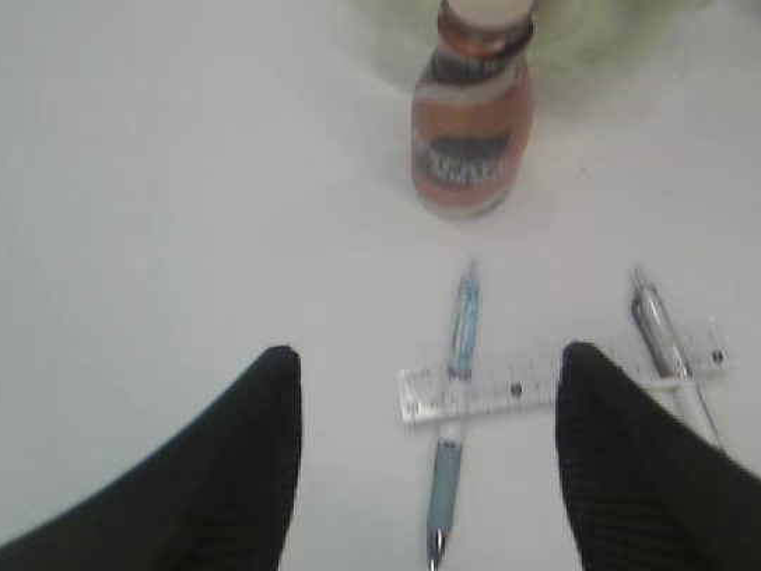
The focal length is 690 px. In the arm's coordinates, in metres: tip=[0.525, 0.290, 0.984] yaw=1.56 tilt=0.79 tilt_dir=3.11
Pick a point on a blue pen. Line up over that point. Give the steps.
Blue pen: at (451, 438)
Spot straight below the gripper: (408, 476)
Offset right in the picture ≈ 0.019 m
Offset up in the picture ≈ 0.016 m
Picture right, in the arm's axes = (cos(yaw), sin(yaw)) = (cos(1.56), sin(1.56)) = (0.011, 1.000)
Picture up, in the arm's axes = (-sin(yaw), cos(yaw)) = (-1.000, 0.011)
Move = offset right · picture right + offset up · picture up = 0.019 · (0.011, 1.000) + 0.016 · (-1.000, 0.011) = (-0.016, 0.019) m
New position = tip + move = (0.525, 0.290) + (-0.016, 0.019) = (0.509, 0.309) m
Distance to move = √((-0.016)² + 0.019²) = 0.025 m
Lined up to begin with (within 0.02 m)? 0.025 ≥ 0.02, so no
